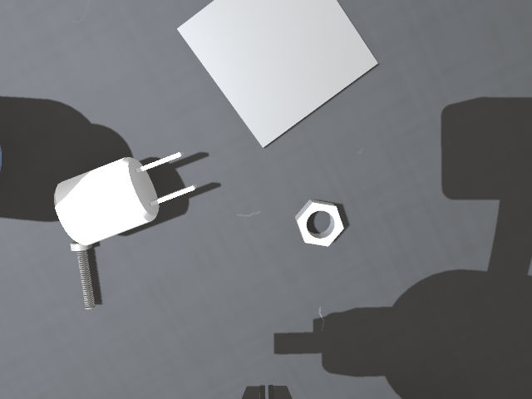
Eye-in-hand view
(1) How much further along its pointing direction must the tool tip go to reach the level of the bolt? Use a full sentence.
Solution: Along where the gripper points, the separation between its tips and the bolt is 4.6 centimeters.
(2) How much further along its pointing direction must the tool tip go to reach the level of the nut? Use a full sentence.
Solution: Along where the gripper points, the separation between its tips and the nut is 4.8 centimeters.
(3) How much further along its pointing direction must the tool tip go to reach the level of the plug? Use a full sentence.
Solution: Along where the gripper points, the separation between its tips and the plug is 2.4 centimeters.
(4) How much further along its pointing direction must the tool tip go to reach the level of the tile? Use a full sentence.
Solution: Along where the gripper points, the separation between its tips and the tile is 5.0 centimeters.
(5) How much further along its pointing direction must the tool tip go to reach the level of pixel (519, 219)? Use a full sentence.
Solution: Along where the gripper points, the separation between its tips and pixel (519, 219) is 5.6 centimeters.
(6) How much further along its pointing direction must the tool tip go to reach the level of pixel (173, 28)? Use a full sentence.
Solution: Along where the gripper points, the separation between its tips and pixel (173, 28) is 5.2 centimeters.
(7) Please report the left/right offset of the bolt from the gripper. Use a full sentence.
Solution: The left-right offset of the bolt with respect to the end effector is 7.1 centimeters left.
